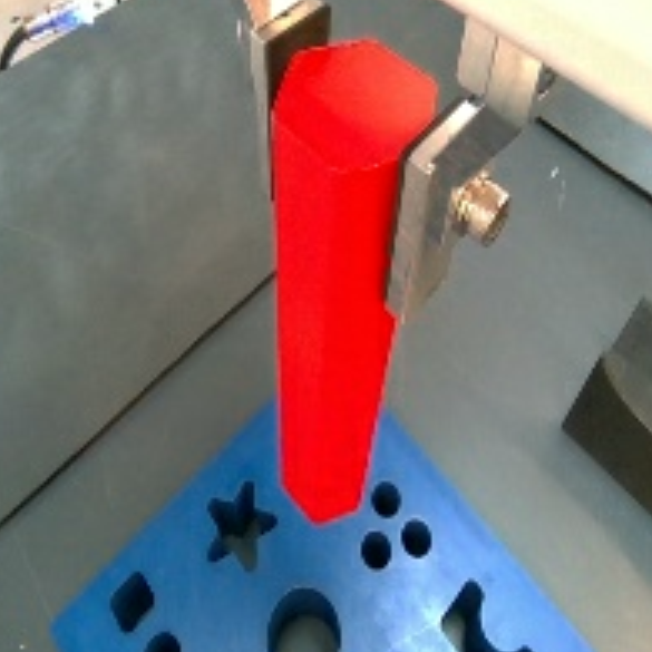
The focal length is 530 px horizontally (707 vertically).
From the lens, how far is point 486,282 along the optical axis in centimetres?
48.7

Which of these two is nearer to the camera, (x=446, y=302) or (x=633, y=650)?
(x=633, y=650)

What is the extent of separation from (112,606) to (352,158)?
285mm

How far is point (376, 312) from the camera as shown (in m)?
0.16

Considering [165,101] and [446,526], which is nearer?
[446,526]

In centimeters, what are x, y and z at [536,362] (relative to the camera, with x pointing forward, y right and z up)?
(44.7, 17.9, -2.3)

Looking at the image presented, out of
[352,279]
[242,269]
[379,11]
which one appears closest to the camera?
[352,279]

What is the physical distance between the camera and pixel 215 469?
0.35 m

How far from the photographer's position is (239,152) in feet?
1.48

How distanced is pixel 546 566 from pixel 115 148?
1.284ft

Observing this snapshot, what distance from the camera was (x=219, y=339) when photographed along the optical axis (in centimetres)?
46.2

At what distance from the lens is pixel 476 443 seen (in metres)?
0.41

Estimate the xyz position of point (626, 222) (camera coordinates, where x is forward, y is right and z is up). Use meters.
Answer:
(0.520, 0.297, 0.077)

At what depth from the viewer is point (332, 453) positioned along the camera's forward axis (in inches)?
7.86

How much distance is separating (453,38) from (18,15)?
544mm

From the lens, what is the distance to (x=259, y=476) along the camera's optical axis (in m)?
0.35

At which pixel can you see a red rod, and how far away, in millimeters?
(339,269), 137 millimeters

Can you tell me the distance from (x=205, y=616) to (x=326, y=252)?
0.24 meters
